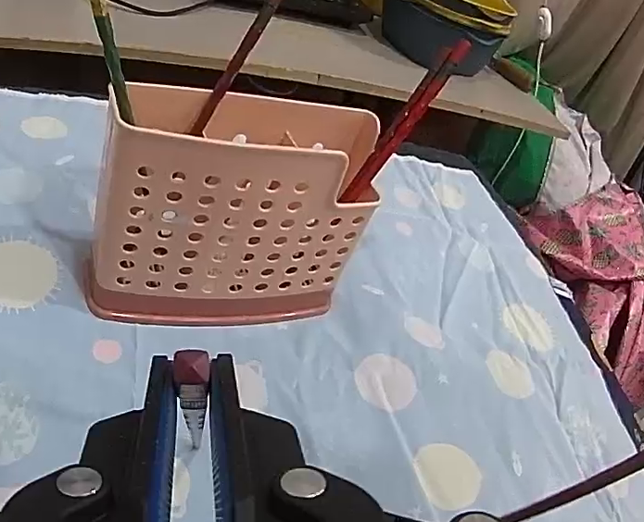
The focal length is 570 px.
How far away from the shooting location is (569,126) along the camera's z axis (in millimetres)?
1149

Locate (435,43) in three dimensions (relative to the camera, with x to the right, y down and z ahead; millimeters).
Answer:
(197, -348, 876)

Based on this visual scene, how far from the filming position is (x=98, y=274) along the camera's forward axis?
345 millimetres

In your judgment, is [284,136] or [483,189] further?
[483,189]

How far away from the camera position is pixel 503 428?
1.364 ft

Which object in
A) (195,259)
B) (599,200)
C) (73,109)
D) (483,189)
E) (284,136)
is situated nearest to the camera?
(195,259)

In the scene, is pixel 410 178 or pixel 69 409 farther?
pixel 410 178

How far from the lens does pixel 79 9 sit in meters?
0.687

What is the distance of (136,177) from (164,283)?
8.5 cm

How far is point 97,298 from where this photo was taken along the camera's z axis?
1.173ft

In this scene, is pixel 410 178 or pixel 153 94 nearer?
pixel 153 94

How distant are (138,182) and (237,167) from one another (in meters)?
0.056

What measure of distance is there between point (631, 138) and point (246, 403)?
1.320 metres

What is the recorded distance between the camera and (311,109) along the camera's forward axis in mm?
381

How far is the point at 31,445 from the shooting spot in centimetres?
27.9

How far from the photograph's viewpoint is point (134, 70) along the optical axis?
685 mm

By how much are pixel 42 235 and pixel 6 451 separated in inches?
7.03

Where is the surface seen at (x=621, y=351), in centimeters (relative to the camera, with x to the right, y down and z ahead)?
(57.0, 17.2, 95.8)

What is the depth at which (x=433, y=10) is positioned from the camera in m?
0.835

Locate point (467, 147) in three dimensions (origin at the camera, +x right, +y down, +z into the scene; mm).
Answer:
(299, -220, 1109)

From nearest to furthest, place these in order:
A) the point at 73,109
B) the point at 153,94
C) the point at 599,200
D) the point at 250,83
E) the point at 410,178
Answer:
the point at 153,94 → the point at 73,109 → the point at 410,178 → the point at 250,83 → the point at 599,200

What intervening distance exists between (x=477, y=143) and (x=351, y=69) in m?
0.412

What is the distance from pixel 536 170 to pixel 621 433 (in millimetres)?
710
